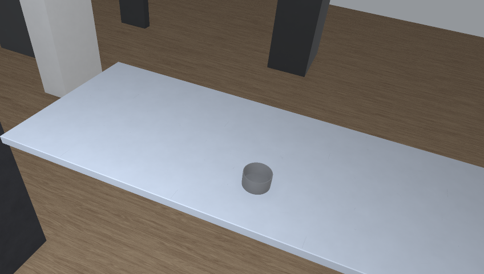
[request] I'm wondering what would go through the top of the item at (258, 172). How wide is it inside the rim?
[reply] 82 mm
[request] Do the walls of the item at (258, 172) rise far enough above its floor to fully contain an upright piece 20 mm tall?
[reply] yes
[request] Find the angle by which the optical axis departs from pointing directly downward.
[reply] 52°
